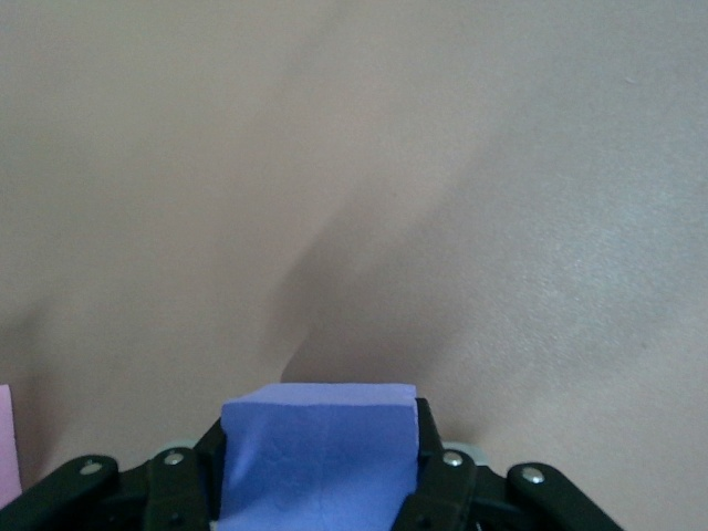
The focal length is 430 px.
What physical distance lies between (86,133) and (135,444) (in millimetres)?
159

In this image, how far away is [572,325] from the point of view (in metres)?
0.17

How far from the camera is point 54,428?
0.669ft

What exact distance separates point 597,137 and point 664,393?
0.335ft

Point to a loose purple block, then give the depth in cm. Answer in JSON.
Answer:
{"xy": [319, 457], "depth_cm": 12.0}

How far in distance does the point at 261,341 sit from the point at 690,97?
0.663 ft

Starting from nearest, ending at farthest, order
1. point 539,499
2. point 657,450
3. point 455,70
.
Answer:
point 539,499, point 657,450, point 455,70

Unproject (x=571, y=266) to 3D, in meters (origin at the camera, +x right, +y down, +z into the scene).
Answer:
(0.085, -0.002, 0.169)

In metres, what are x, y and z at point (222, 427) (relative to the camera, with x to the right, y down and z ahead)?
(-0.040, 0.047, 0.127)

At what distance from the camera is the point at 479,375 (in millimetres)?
171

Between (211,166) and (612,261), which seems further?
(211,166)

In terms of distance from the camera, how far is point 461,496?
0.314ft

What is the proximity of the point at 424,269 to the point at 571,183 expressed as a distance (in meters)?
0.07

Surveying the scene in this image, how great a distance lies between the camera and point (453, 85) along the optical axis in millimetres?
188

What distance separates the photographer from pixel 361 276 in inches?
7.28

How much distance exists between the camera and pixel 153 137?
8.43 inches

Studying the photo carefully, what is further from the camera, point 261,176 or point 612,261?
point 261,176

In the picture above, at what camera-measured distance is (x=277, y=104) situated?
0.20 metres
